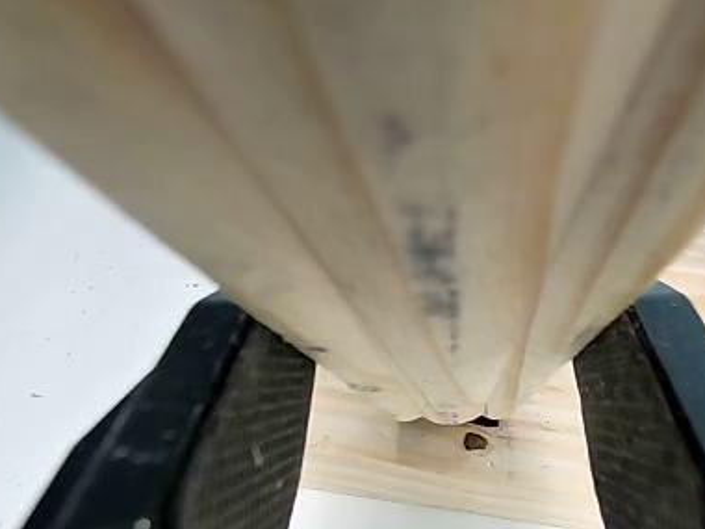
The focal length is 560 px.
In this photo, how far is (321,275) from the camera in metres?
0.060

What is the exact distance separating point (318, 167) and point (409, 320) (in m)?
0.024

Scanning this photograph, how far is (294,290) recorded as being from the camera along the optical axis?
6.3 centimetres

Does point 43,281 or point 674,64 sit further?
point 43,281

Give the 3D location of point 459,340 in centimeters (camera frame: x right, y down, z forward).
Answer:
(1.3, 0.9, 6.9)

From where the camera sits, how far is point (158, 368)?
68 millimetres

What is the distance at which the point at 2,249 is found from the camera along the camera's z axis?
10.39 inches

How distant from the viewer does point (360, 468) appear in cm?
18.4

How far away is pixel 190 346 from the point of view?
0.070m

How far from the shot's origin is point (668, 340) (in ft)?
0.200

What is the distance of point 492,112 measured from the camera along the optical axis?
0.141ft

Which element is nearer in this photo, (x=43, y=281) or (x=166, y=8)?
(x=166, y=8)

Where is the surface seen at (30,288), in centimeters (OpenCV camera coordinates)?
(-12.8, 0.9, 25.1)

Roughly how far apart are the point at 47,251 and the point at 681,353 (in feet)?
0.862

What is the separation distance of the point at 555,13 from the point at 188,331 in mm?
55

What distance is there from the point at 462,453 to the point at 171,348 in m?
0.134

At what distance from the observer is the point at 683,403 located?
5.5cm

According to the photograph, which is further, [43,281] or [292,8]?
[43,281]

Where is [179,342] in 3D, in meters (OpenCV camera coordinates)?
(-0.020, 0.009, 0.071)

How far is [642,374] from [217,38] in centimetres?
5.5

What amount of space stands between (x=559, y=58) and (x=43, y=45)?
0.037 meters
